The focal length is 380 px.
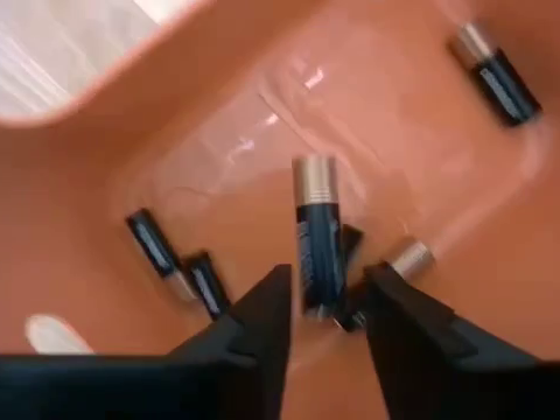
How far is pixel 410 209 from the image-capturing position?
0.515ft

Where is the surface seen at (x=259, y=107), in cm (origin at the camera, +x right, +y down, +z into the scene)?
(-0.8, -4.3, 16.1)

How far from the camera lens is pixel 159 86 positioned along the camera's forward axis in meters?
0.149

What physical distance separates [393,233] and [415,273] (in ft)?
0.061

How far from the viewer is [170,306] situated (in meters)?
0.162

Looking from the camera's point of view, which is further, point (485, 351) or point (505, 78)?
point (505, 78)

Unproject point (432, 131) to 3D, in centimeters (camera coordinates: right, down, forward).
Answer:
(6.5, -3.4, 15.8)

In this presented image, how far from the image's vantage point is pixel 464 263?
0.501 ft

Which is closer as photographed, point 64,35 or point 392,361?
point 392,361

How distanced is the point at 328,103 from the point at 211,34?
0.178 feet

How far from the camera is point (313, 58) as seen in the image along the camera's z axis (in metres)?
0.160

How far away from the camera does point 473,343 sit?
0.201 ft

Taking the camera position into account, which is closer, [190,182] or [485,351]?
[485,351]

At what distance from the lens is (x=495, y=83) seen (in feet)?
0.489

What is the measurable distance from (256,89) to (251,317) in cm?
11.4

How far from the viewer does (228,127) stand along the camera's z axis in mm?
162

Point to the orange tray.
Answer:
(58,175)

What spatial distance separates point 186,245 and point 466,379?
130mm
